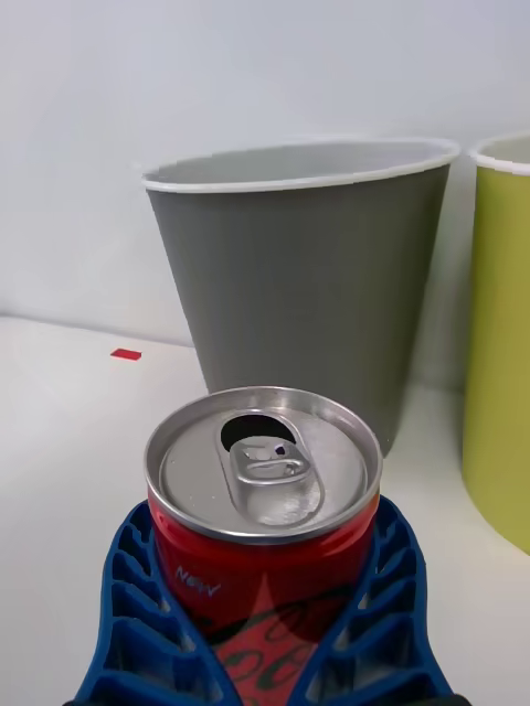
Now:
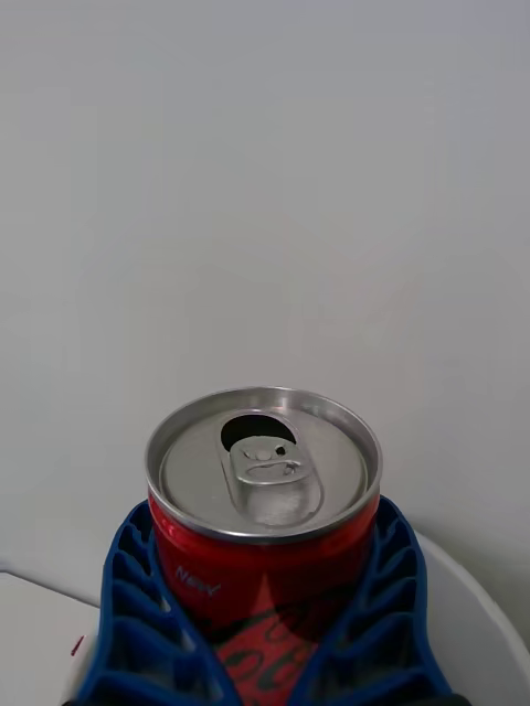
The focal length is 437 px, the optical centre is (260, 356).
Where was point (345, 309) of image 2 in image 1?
out of view
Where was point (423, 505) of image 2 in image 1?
[396, 127]
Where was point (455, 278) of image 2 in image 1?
out of view
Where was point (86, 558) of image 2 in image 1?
[130, 276]
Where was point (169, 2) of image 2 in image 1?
out of view
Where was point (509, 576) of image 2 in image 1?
[452, 185]
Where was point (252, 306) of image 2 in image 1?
out of view
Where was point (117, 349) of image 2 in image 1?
[187, 24]
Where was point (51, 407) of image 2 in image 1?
[126, 99]
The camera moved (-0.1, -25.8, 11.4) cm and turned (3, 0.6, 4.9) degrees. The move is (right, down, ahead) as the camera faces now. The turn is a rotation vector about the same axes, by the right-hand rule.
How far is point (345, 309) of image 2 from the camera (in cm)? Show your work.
In image 1: out of view, so can't triangulate
Depth by eye ~ 21.0 cm
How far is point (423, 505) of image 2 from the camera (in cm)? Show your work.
In image 1: (396, 127)
Lens distortion: small
With the camera's turn undone = (396, 127) rotated by (-3, -0.6, -4.9) degrees = (369, 146)
Disparity in y = 146 - 505 = -359 px
Pixels from centre = 146 - 356 = -210 px
Depth = (focal length * move down - pixels from centre * move ahead) / disparity = (437 * (-25.8) - (-210) * 11.4) / (-359) = (-11274.6 - (-2394)) / (-359) = -8880.6 / (-359) = 24.7 cm
